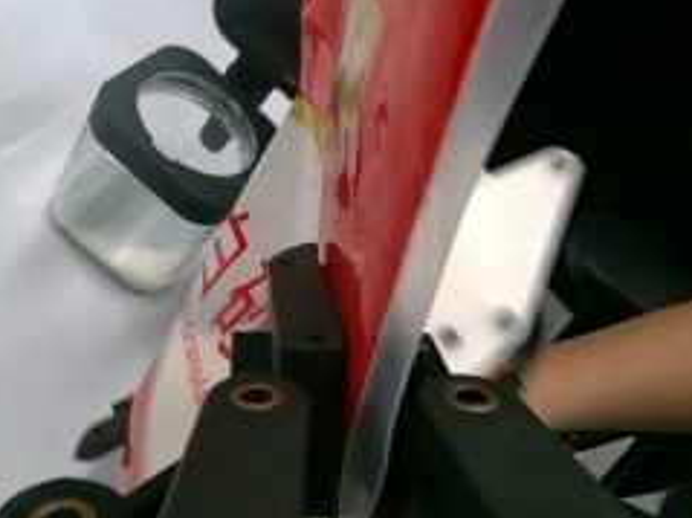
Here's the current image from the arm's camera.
Is pixel [123, 183] less than 40cm from the camera? (yes/no)

yes

Is pixel [102, 146] less than 16cm from the camera? (yes/no)

no

Is pixel [522, 221] less than 12cm from the camera? (yes/no)

no

Is pixel [432, 516] less than 3.8cm from the camera? (yes/no)

no

